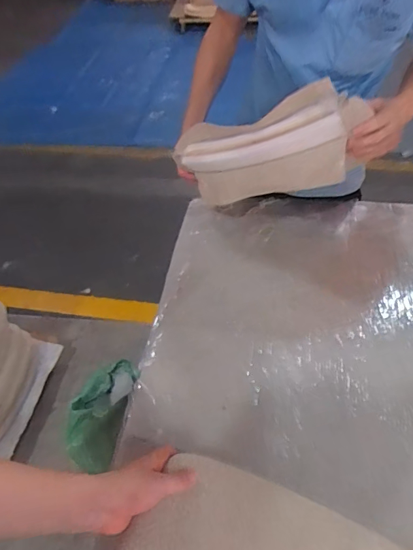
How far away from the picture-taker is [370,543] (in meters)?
0.526

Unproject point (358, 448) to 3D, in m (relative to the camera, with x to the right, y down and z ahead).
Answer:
(0.244, 0.279, 0.661)

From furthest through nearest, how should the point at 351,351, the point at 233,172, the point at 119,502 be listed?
1. the point at 233,172
2. the point at 351,351
3. the point at 119,502

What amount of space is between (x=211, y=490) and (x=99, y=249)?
1.784m

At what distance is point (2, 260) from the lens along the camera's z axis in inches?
83.19

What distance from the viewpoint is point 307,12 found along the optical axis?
2.682ft

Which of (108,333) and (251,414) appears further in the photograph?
(108,333)

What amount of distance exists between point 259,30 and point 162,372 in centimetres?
77.9

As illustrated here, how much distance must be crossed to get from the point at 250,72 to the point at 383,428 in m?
0.863

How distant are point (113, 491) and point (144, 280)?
155.5cm

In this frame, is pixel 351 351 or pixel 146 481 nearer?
pixel 146 481

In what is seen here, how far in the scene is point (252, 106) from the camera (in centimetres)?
109.8

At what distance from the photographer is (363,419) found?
2.256 ft

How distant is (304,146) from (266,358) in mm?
413

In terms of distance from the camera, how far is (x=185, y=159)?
945 mm

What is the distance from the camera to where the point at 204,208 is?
3.516 feet

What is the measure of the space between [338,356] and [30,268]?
1752mm

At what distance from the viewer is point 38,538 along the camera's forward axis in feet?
4.013

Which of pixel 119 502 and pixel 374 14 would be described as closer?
pixel 119 502

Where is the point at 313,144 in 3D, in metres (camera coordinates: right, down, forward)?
(0.204, -0.251, 0.786)

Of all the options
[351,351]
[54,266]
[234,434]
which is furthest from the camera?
[54,266]

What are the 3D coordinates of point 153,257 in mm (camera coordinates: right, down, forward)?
(-268, -87, 2070)

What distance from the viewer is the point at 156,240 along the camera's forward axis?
212.8cm
